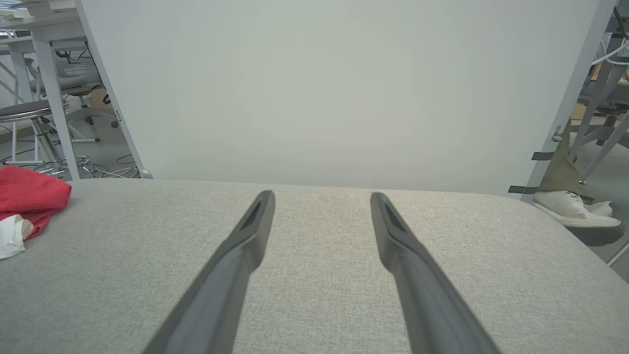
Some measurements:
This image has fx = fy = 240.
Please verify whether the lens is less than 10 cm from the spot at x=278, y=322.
no
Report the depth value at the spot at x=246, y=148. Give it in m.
The distance from the camera to the spot at x=246, y=148 is 0.713 m.
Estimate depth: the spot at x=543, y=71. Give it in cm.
From where the picture was taken, the spot at x=543, y=71 is about 47.1 cm away.
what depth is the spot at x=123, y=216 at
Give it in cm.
Seen from the camera, the spot at x=123, y=216 lies at a depth of 39.3 cm.
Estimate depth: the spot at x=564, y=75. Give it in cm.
The camera is separated from the spot at x=564, y=75 by 46.6 cm.
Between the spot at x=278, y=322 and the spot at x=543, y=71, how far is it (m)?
The Euclidean distance from the spot at x=543, y=71 to the spot at x=278, y=322 measures 0.664 m.
